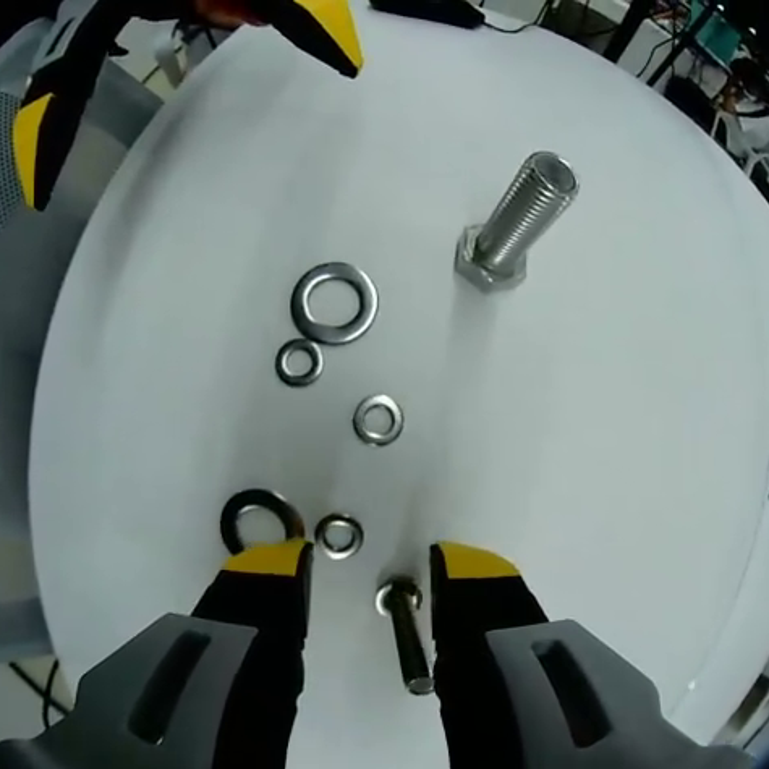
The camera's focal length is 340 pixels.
The small washer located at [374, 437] is where the large bolt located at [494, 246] has to end up. Which way does it move, left or right? Left
Is the small washer too wide to be grasped by fingers that can open only to 0.04 m? No
Considering only the image's vertical axis, to reach the large bolt, which way does the small washer need to move? Up
